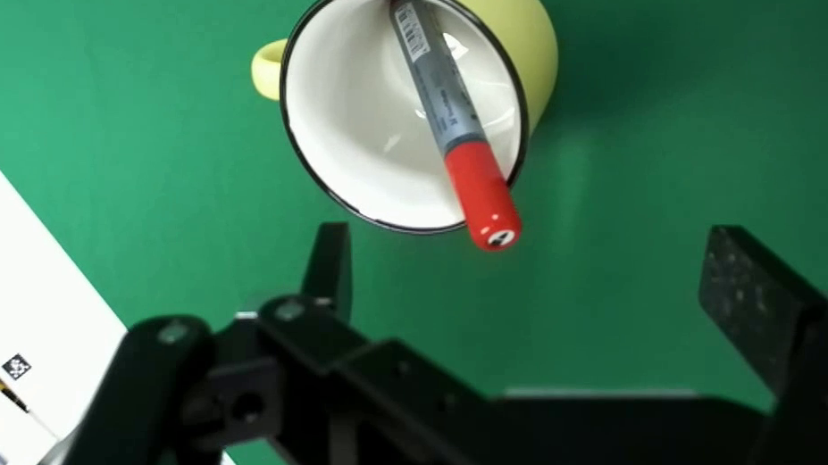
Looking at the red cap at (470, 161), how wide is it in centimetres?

Roughly 1.7 cm

